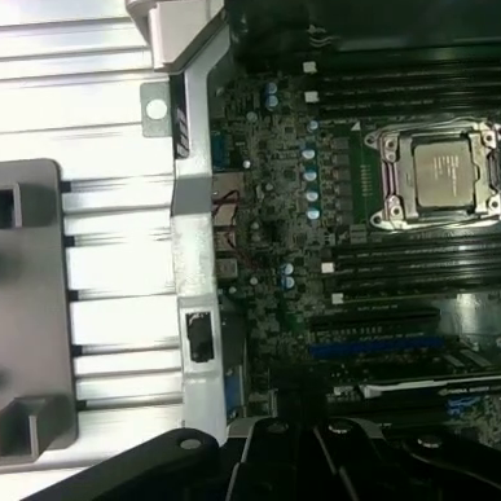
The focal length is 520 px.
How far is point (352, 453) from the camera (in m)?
0.109
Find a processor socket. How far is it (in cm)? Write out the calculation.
Location: (439, 170)
Opposite edges: (436, 123), (443, 225)
Apparent span = sqrt((443 - 436)^2 + (225 - 123)^2) = 102 px
True span: about 7.1 cm
Distance from the camera = focal length * true span / apparent span = 520 * 7.1 / 102 = 36.2 cm
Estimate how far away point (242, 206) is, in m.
0.357
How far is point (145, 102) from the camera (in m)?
0.223
